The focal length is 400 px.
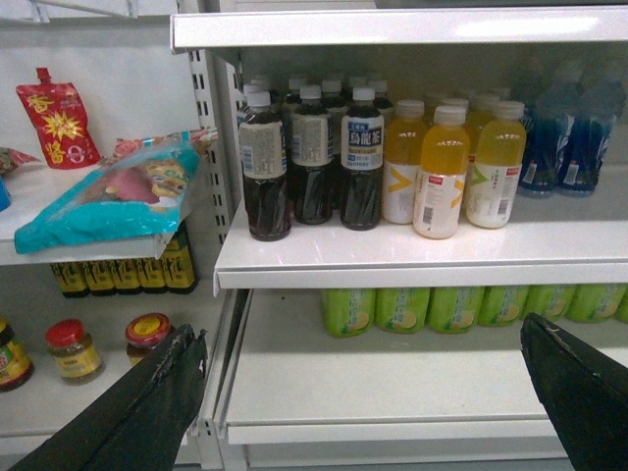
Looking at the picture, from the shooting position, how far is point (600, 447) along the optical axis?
0.077 m

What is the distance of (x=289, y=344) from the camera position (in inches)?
30.16

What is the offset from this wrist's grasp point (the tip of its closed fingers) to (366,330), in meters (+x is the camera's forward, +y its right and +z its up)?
(0.682, 0.082, -0.148)

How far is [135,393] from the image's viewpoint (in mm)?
74

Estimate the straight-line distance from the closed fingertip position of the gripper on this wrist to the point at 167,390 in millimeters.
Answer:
45

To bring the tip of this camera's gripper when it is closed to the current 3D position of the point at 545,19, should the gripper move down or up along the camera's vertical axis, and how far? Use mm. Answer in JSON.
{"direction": "up", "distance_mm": 243}

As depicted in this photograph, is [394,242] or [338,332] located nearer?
[394,242]

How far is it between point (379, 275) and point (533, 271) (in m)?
0.211

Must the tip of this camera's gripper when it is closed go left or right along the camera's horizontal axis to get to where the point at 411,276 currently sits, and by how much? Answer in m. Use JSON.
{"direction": "right", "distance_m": 0.115}

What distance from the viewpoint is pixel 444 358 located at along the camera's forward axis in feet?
2.392

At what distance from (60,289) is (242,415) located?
0.584m

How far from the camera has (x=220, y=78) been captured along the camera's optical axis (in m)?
0.751

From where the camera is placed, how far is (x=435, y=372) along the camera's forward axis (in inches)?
27.68

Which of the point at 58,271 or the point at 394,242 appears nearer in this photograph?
the point at 394,242

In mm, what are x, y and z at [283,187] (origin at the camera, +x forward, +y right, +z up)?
(566, -53, 80)

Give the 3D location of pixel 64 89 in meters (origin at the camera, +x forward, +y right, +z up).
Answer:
(0.694, -0.450, 0.272)

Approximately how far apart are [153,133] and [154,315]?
36.0 centimetres

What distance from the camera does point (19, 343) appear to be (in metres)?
0.685

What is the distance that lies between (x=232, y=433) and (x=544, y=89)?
2.508 feet

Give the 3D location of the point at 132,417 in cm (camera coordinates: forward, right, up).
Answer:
(7.1, -3.4, -3.1)

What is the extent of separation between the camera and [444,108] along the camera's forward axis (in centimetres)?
52.1

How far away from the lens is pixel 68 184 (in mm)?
679

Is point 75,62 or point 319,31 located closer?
point 319,31

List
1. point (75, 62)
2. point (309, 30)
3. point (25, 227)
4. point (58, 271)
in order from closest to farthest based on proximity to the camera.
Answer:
point (309, 30)
point (25, 227)
point (75, 62)
point (58, 271)

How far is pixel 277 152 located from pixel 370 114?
0.450 feet

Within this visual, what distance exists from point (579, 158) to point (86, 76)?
35.35 inches

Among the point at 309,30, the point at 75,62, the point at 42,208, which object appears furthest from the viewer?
the point at 75,62
